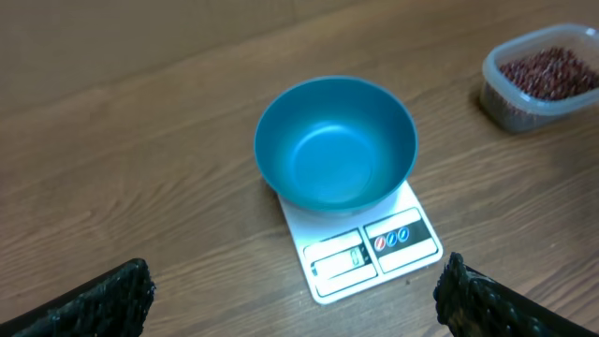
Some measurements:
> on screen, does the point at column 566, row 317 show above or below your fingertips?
below
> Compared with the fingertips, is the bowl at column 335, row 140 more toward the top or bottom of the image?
top
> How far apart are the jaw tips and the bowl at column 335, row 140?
305 millimetres
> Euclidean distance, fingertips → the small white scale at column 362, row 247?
261 millimetres
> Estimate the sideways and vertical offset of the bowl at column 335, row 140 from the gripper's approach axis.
right 45 millimetres; down 67 millimetres
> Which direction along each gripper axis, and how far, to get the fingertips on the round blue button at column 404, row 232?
right 119 millimetres; down 144 millimetres; forward 207 millimetres
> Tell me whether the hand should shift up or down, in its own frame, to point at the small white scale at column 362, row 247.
down
